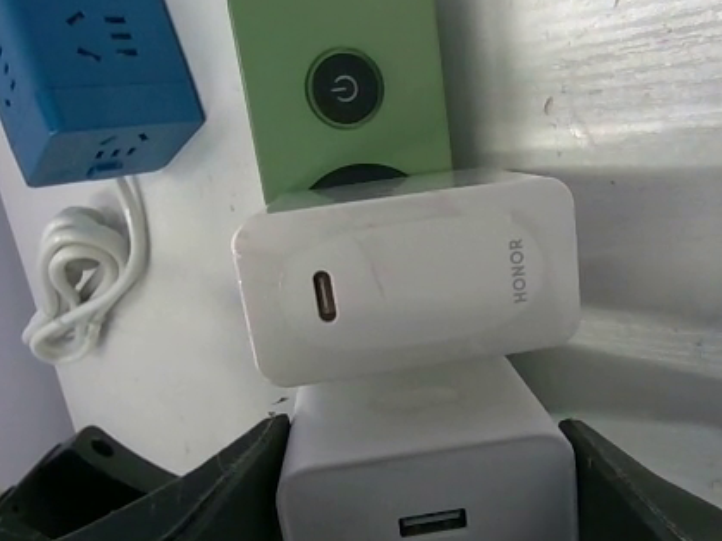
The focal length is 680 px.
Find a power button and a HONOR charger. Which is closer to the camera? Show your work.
Power button: pixel (342, 88), depth ≈ 15.4 cm
HONOR charger: pixel (409, 298), depth ≈ 10.8 cm
Depths: 10.8 < 15.4
Answer: HONOR charger
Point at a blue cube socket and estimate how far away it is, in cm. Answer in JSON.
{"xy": [87, 78], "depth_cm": 24.2}
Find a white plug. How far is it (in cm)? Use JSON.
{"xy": [438, 447], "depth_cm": 11.3}
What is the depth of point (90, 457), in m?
0.206
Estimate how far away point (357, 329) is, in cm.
10.9
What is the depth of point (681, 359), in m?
0.151
